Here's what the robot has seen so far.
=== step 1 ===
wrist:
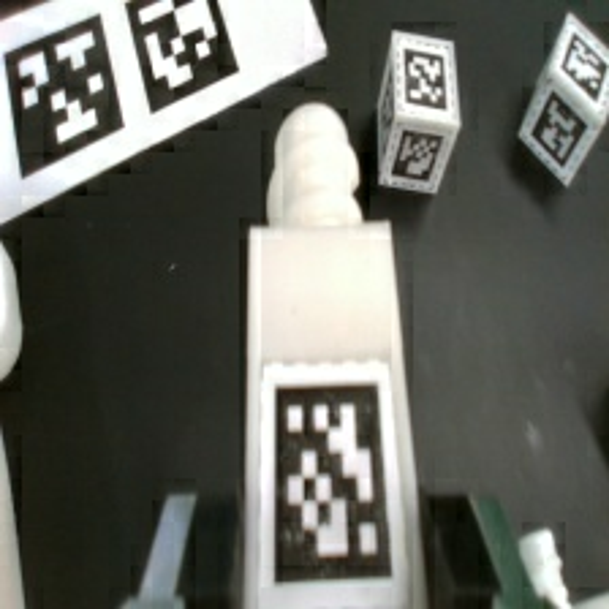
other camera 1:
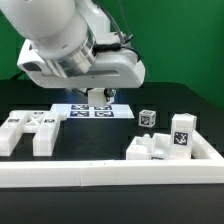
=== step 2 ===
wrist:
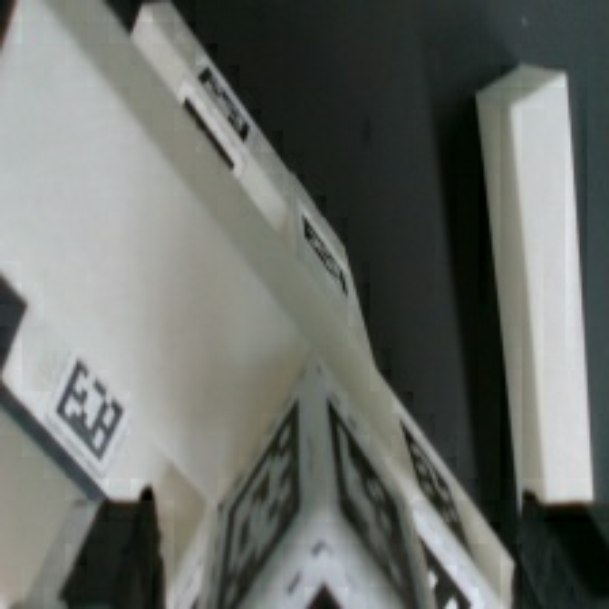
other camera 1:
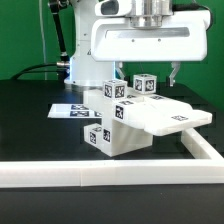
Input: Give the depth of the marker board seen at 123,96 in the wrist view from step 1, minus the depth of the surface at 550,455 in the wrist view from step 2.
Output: 40 mm
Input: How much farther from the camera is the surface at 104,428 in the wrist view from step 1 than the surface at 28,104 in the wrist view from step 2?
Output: 99 mm
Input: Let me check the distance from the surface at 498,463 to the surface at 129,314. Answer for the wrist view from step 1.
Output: roughly 167 mm
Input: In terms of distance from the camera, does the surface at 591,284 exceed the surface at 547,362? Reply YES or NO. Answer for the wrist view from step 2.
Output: YES
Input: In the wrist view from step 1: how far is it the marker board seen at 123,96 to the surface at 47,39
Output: roughly 47 mm
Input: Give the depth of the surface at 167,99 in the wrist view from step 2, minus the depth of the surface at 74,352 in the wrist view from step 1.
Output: -85 mm
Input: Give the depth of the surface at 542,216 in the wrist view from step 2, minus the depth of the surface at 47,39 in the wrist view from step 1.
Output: -66 mm
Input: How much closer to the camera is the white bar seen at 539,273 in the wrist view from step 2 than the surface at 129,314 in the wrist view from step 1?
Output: 26 mm
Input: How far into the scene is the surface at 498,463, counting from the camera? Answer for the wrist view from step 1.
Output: roughly 189 mm
